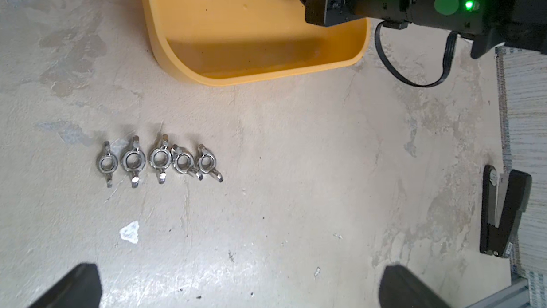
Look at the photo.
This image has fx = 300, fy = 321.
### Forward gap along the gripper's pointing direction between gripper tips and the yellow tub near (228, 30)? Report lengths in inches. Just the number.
10.0

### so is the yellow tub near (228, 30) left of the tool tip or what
Yep.

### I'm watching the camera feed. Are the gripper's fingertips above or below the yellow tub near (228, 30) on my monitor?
Below.

